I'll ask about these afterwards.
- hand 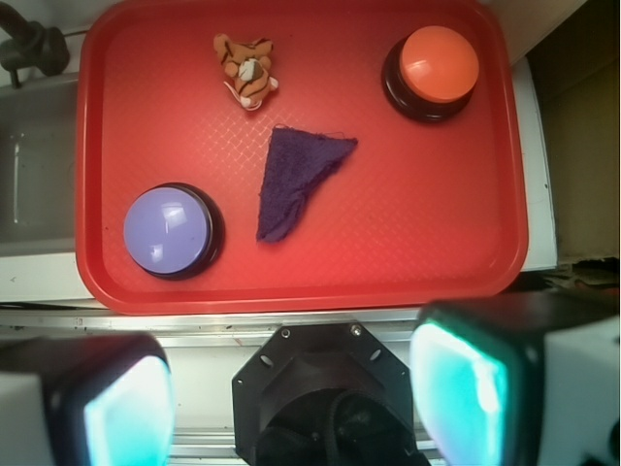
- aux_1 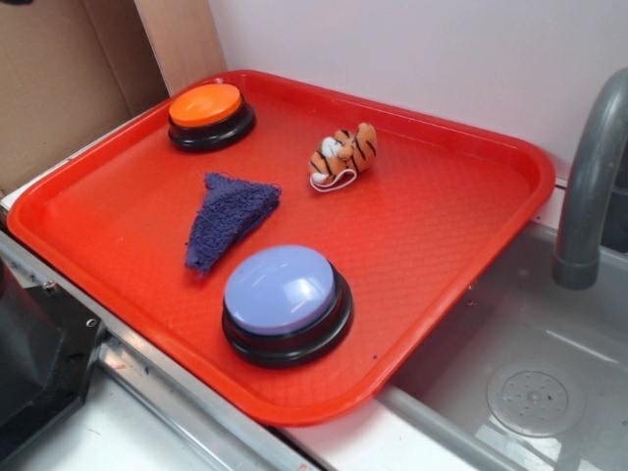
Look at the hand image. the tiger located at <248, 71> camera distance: 0.299 m
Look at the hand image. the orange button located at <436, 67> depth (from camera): 0.271 m
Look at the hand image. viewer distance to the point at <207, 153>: 0.315 m
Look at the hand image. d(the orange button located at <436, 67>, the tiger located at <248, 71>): 0.170 m
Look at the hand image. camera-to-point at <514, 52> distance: 0.298 m
